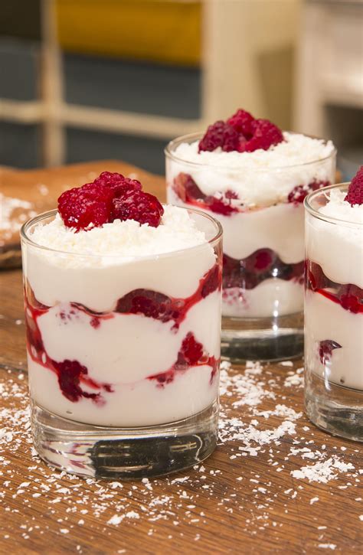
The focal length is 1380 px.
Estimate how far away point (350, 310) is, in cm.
55.3
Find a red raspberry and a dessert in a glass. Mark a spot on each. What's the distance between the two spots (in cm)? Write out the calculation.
Red raspberry: at (86, 206), depth ≈ 53.0 cm
Dessert in a glass: at (122, 331), depth ≈ 51.7 cm
Gap in the image plane ≈ 5.0 cm
Depth gap = 53.0 - 51.7 = 1.3 cm
Distance = √(gap in the image plane² + depth gap²) = √(5.0² + 1.3²) = 5.2 cm
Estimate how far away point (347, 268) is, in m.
0.547
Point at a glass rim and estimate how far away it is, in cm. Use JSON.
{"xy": [115, 255], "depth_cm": 50.9}
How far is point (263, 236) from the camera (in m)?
0.633
